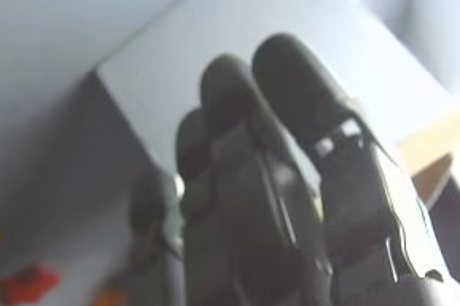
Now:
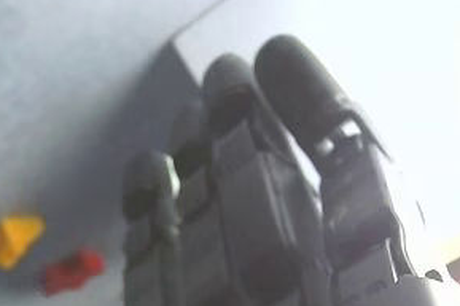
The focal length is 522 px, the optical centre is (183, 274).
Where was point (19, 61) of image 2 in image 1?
out of view
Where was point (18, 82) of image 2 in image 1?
out of view
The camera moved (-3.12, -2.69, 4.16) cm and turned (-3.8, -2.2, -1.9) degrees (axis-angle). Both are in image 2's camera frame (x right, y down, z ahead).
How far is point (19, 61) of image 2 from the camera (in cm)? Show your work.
Same point in image 1: out of view, so can't triangulate
Estimated depth: about 23.8 cm
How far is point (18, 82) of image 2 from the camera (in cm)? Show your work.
Same point in image 1: out of view, so can't triangulate
Estimated depth: about 24.9 cm
